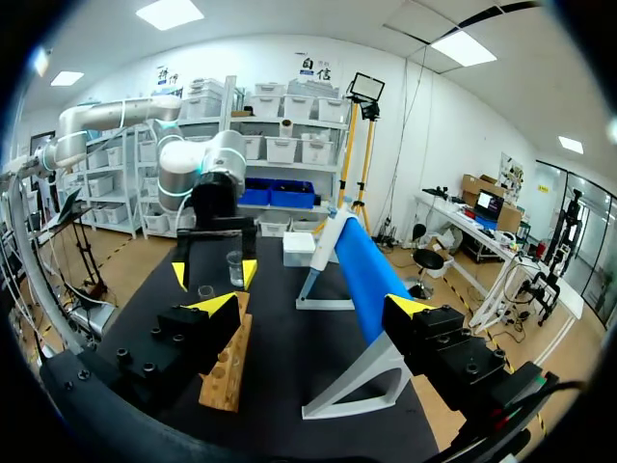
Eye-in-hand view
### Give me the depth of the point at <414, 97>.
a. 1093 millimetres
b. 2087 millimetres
b.

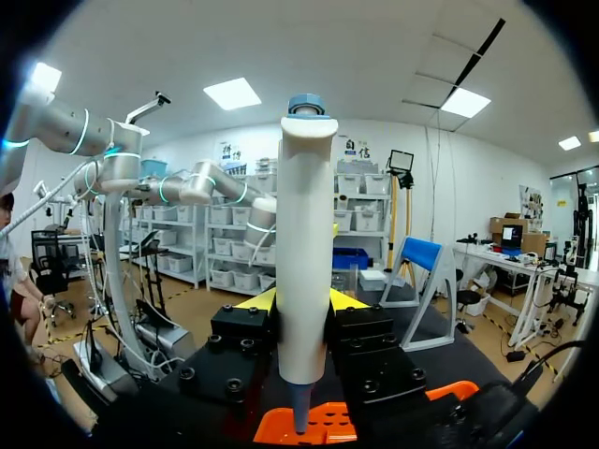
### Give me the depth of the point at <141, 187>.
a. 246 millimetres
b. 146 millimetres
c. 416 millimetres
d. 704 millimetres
d.

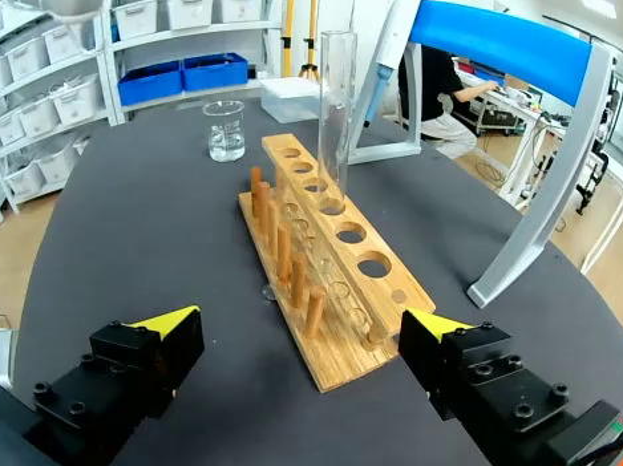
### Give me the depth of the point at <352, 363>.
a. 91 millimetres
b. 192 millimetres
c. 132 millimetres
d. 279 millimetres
b.

